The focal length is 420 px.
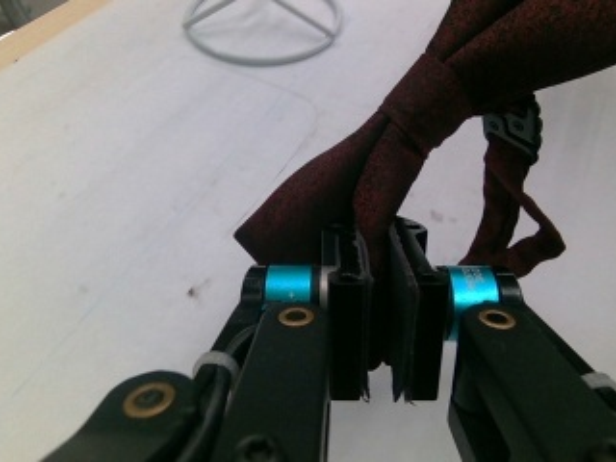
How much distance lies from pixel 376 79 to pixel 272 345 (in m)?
0.299

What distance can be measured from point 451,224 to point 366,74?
14.9 centimetres

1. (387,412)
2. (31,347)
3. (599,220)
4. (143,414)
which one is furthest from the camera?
(599,220)

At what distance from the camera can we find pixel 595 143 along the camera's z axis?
28.4cm

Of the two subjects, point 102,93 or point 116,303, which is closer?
point 116,303

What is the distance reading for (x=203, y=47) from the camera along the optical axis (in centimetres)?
34.4

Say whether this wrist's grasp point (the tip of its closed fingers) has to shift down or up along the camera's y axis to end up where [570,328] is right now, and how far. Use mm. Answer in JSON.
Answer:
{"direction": "down", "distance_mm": 43}

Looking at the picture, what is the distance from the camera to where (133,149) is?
0.284 m

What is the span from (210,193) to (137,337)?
9.5 cm

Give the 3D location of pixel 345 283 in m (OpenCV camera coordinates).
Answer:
(0.007, 0.010, 0.077)

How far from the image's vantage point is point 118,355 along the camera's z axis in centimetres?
20.7

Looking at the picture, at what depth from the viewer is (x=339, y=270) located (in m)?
0.082

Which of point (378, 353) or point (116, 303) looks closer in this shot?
point (378, 353)

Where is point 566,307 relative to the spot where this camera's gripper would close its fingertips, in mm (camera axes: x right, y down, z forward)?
(123, 33, 103)

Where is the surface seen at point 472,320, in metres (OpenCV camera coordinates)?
(0.026, 0.014, 0.065)

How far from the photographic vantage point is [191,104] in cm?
30.8

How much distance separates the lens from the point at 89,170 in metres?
0.274

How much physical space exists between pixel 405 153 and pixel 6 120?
319 millimetres

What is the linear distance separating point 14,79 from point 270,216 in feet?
1.085

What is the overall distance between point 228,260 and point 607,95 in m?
0.313

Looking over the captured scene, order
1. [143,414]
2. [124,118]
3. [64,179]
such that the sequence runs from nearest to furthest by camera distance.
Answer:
1. [143,414]
2. [64,179]
3. [124,118]

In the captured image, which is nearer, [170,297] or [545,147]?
[170,297]

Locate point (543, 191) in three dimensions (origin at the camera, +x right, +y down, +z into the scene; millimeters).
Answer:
(152, -25, 260)

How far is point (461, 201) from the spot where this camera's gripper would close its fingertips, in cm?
16.6

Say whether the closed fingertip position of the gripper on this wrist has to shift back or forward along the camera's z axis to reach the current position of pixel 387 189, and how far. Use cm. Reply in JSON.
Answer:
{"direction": "back", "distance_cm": 2.2}

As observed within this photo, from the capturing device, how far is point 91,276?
0.232 m

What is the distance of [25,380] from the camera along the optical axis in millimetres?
202
